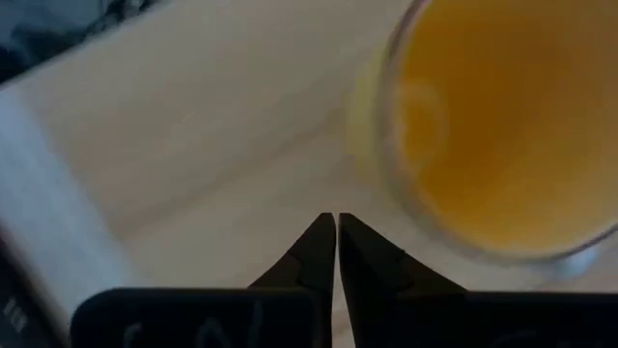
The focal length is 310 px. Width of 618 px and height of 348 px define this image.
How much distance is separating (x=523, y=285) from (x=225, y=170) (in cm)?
20.4

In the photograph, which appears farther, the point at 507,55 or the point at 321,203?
the point at 321,203

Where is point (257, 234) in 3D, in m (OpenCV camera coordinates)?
(-0.032, 0.034, 0.186)

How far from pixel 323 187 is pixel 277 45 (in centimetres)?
8.4

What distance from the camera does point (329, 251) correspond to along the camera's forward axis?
2.97 inches

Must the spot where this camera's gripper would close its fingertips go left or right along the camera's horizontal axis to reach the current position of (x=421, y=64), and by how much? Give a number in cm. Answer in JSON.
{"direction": "right", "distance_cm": 1.9}

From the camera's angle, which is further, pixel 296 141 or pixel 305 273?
pixel 296 141

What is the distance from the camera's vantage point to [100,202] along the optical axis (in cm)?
17.8

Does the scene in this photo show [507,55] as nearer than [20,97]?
Yes

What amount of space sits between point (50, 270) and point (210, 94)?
13.6 cm

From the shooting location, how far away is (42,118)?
17.0 cm

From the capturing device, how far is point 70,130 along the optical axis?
0.172 metres

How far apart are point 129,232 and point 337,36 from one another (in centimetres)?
16.4

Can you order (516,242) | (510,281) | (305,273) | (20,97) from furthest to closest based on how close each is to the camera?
1. (510,281)
2. (20,97)
3. (516,242)
4. (305,273)

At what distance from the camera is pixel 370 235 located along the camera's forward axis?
8.5 cm

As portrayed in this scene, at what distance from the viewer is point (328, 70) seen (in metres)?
0.178

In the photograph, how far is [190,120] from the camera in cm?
17.7

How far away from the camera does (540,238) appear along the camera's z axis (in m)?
0.088

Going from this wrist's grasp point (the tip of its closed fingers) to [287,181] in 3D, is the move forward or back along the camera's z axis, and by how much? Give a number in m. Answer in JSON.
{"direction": "forward", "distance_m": 0.074}

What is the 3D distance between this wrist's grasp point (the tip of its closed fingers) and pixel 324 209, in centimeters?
7.7

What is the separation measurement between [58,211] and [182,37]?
0.121 m

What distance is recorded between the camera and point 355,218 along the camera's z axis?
0.326ft

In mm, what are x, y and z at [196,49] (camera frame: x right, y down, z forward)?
(-64, -70, 173)

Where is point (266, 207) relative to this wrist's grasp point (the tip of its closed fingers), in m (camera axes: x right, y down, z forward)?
(-0.036, -0.001, 0.075)

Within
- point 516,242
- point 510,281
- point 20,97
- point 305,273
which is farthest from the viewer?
point 510,281

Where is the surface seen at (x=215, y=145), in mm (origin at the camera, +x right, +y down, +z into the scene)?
(-55, -18, 179)
